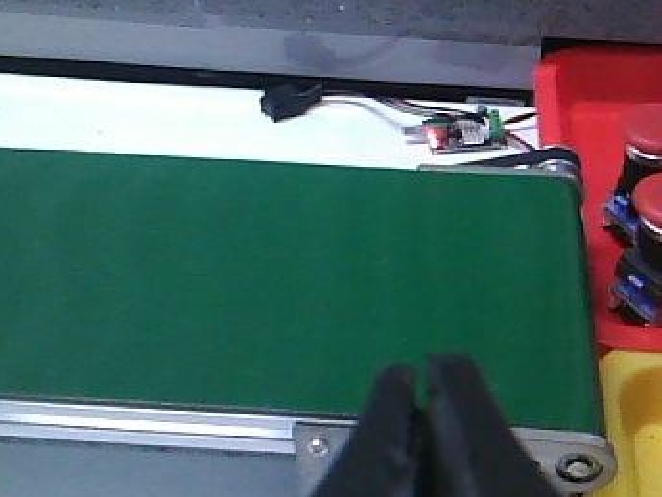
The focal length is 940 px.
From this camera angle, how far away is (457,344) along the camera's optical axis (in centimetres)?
36.4

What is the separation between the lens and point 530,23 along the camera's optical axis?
1.851 feet

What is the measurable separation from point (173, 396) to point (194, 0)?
12.63 inches

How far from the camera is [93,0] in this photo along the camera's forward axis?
60.7 centimetres

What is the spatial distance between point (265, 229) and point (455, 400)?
32.3cm

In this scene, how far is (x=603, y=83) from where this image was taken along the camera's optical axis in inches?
23.15

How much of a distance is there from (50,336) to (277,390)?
0.302 feet

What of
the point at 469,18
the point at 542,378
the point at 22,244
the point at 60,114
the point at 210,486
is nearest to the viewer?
the point at 542,378

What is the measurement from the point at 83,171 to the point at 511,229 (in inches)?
7.94

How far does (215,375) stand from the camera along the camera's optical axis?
35.9 cm

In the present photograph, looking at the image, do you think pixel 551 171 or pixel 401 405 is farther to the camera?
pixel 551 171

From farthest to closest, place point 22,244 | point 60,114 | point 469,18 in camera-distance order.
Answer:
1. point 60,114
2. point 469,18
3. point 22,244

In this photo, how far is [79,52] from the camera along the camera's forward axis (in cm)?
65.4

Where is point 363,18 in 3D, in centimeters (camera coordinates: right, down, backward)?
(2.0, -14.4, -58.4)

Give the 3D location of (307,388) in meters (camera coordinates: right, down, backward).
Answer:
(-0.008, 0.051, -0.352)

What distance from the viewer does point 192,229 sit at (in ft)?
1.38

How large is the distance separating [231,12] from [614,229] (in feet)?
0.90

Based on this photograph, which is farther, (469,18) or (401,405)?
(469,18)

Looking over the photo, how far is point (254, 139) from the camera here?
0.60 metres

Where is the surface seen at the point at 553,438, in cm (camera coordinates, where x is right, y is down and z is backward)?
(7.8, 6.6, -33.0)

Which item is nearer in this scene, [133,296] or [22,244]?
[133,296]

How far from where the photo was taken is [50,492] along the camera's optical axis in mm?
402

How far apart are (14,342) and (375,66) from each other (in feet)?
1.07
